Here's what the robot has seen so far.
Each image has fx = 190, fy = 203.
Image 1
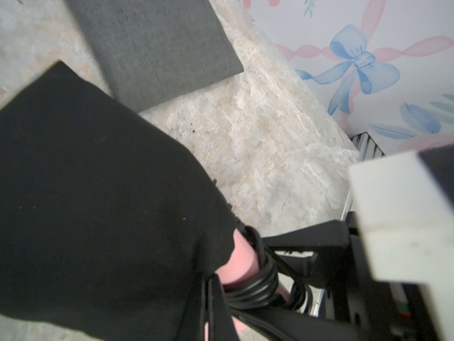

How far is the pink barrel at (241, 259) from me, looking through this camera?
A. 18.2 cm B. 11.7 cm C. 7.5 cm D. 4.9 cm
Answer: B
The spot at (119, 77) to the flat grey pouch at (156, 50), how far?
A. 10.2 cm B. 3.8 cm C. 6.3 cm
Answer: C
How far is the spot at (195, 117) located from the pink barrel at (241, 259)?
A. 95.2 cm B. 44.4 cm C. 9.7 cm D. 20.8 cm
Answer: D
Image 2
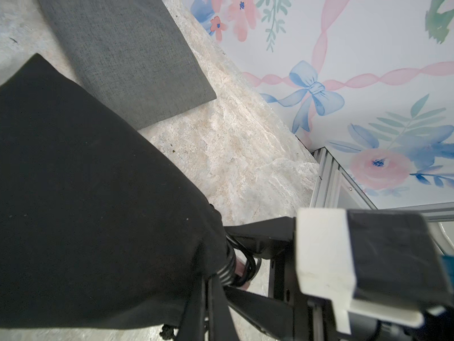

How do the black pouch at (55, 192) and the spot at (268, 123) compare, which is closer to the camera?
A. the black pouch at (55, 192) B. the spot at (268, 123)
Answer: A
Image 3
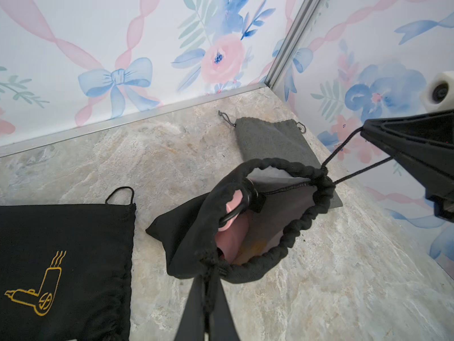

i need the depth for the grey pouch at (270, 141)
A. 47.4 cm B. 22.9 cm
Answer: A
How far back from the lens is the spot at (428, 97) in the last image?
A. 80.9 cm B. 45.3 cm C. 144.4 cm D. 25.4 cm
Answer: B
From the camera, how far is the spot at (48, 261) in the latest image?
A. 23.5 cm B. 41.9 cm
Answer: A
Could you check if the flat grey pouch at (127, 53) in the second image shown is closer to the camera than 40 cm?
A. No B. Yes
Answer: B
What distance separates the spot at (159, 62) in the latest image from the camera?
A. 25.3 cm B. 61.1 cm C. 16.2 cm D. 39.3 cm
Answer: D
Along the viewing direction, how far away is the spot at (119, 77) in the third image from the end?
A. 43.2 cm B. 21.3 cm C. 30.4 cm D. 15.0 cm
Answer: B
